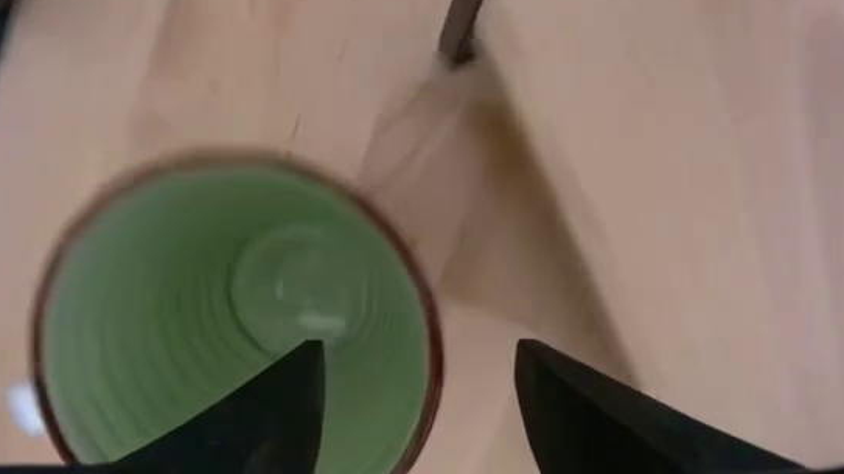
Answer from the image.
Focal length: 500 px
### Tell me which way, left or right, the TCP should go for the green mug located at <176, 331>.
Left

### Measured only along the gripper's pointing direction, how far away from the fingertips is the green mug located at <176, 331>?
Roughly 2.5 centimeters

